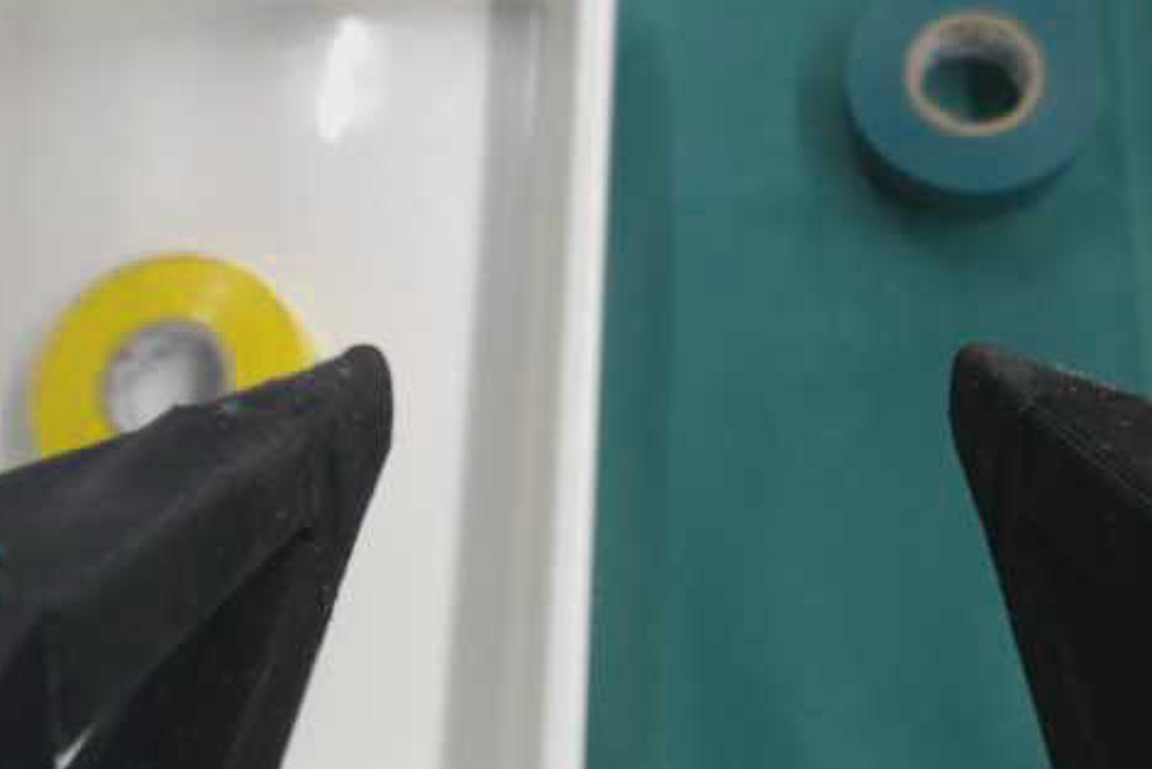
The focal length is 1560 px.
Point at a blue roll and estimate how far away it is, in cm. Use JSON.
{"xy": [989, 15], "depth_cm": 44.2}
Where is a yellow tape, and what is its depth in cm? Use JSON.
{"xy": [174, 289], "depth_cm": 42.6}
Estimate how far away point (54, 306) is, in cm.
45.4
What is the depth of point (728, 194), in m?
0.450
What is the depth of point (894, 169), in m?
0.432
